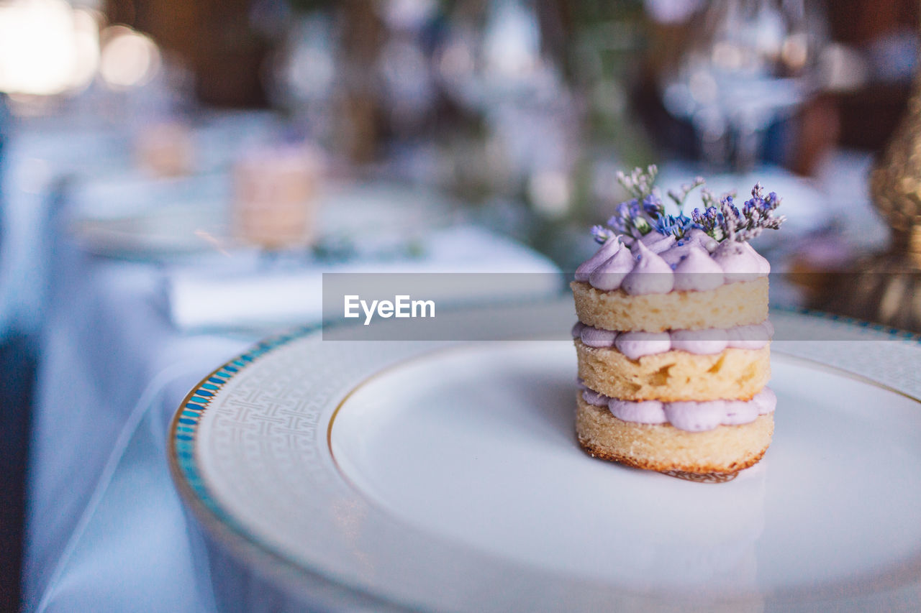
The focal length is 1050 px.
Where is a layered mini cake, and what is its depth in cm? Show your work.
Location: (676, 335)
Opposite edges: (670, 471), (684, 186)
Size in the image = √((684 - 670)² + (471 - 186)²) = 285 px
True size ≈ 9.8 cm
Depth = focal length × true size / size in the image = 1050 × 9.8 / 285 = 36.1 cm
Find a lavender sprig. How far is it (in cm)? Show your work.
Location: (681, 223)
Opposite edges: (596, 226), (786, 218)
Size in the image = √((786 - 596)² + (226 - 218)²) = 190 px
True size ≈ 6.6 cm
Depth = focal length × true size / size in the image = 1050 × 6.6 / 190 = 36.5 cm
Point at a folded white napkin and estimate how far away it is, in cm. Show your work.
Location: (306, 284)
Opposite edges: (170, 305), (549, 261)
Size in the image = √((549 - 170)² + (305 - 261)²) = 382 px
True size ≈ 17.1 cm
Depth = focal length × true size / size in the image = 1050 × 17.1 / 382 = 47.0 cm
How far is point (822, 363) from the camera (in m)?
0.42
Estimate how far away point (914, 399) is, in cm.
38.0
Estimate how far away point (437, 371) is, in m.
0.43
